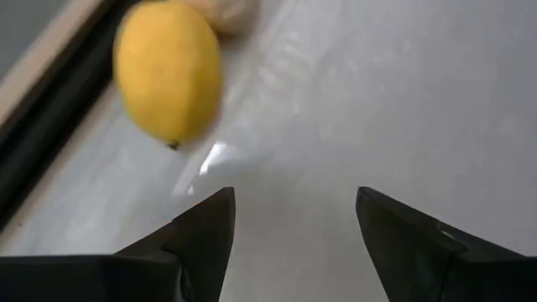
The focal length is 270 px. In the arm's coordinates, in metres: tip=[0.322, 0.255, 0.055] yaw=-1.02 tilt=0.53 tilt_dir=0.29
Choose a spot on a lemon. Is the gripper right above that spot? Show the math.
Lemon: at (168, 72)
Going straight down, the gripper lands at: (275, 200)
Error right in the image ≈ -0.052 m
Error up in the image ≈ 0.054 m
Image right, in the arm's axes = (cos(yaw), sin(yaw)) = (cos(-1.02), sin(-1.02)) = (0.523, -0.852)
Image up, in the arm's axes = (-sin(yaw), cos(yaw)) = (0.852, 0.523)
Move = error right · image right + error up · image up = -0.052 · (0.523, -0.852) + 0.054 · (0.852, 0.523) = (0.019, 0.073) m
Target = tip + move = (0.322, 0.255) + (0.019, 0.073) = (0.341, 0.328) m
Distance to move = √(0.019² + 0.073²) = 0.075 m
Lined up (within 0.02 m)? 0.075 ≥ 0.02, so no
